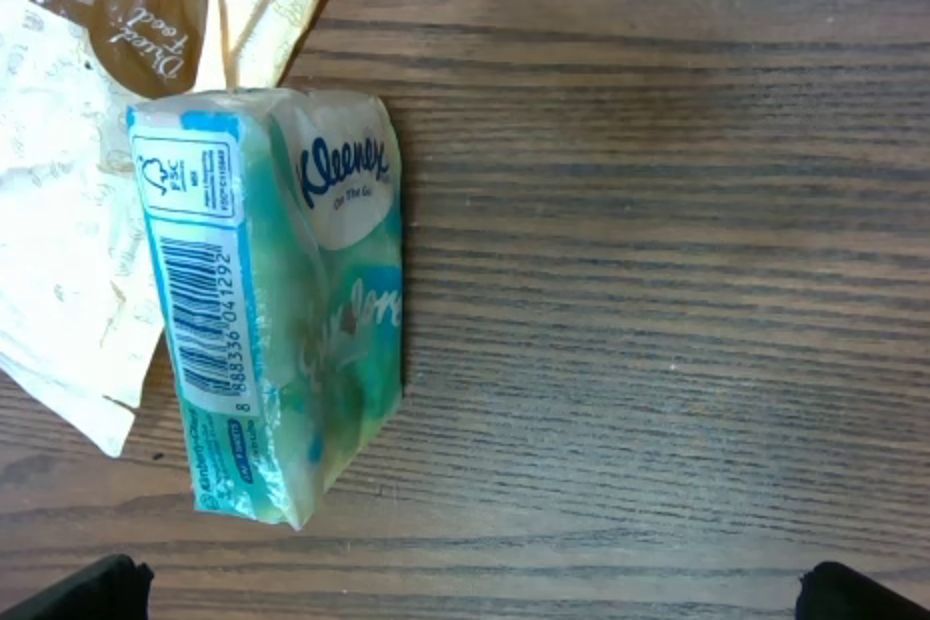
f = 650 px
I want to know how far the barcode label located at 201,261 is from the camera.
0.099 m
how big is the teal packet lengthwise
0.072 m
I'd like the distance from the camera to the teal packet.
0.093 m
